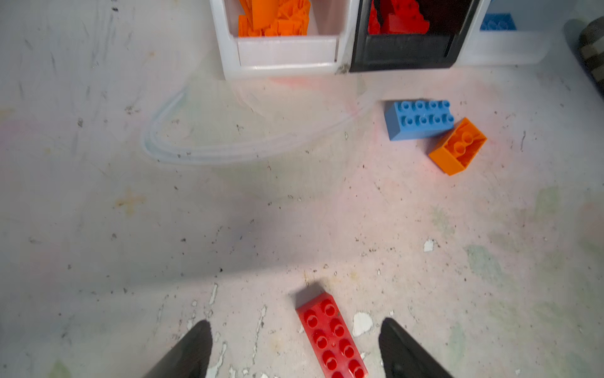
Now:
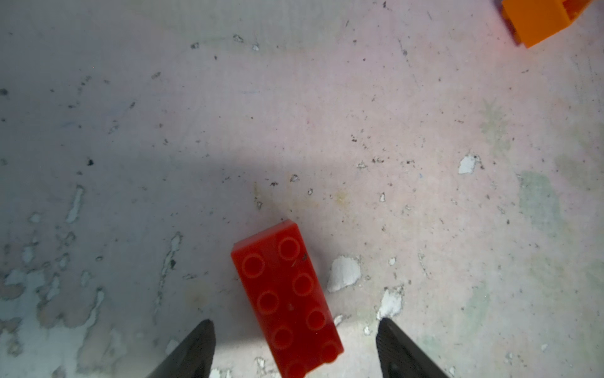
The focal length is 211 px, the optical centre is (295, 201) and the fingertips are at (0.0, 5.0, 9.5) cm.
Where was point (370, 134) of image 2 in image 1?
[365, 235]
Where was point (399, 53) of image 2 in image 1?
[375, 189]
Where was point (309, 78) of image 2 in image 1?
[328, 210]
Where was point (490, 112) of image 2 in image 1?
[436, 212]
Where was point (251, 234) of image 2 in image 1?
[305, 302]
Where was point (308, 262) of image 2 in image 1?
[340, 317]
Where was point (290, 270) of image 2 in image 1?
[331, 322]
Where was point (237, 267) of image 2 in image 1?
[302, 322]
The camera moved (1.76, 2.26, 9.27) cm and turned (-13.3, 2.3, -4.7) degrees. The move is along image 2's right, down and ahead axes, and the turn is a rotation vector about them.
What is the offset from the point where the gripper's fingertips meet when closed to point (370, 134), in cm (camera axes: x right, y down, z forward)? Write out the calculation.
Match in image 1: (365, 235)
Lens distortion: small, but non-square pixels can throw off triangulation
Estimated depth ≈ 11.8 cm
Right of the camera ≈ 4.2 cm
Down from the camera ≈ -3.5 cm
Offset = (right, down, depth) - fingertips = (4.2, -3.5, 11.8) - (0.0, 5.0, 9.5) = (4.2, -8.5, 2.3) cm
Would closing now pinch that exact spot? no
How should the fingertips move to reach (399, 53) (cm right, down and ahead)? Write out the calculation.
Match in image 1: (375, 189)
Lens distortion: small, but non-square pixels can throw off triangulation
Estimated depth ≈ 12.0 cm
Right of the camera ≈ 5.9 cm
Down from the camera ≈ -7.9 cm
Offset = (right, down, depth) - fingertips = (5.9, -7.9, 12.0) - (0.0, 5.0, 9.5) = (5.9, -12.9, 2.5) cm
Would closing now pinch that exact spot? no
